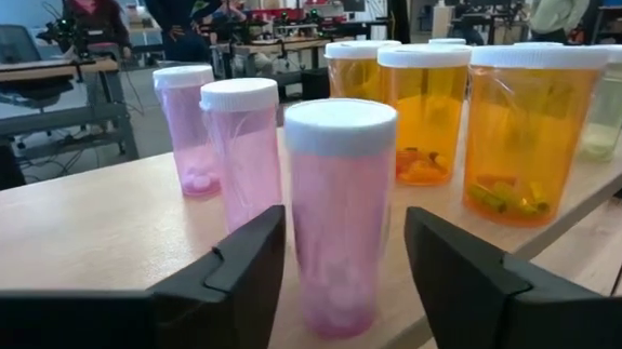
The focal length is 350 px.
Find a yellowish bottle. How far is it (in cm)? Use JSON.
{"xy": [532, 80], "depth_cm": 12.3}
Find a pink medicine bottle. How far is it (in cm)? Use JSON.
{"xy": [180, 80], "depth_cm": 15.8}
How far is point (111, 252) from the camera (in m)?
0.140
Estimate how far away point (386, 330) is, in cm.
9.8
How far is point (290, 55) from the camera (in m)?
3.638
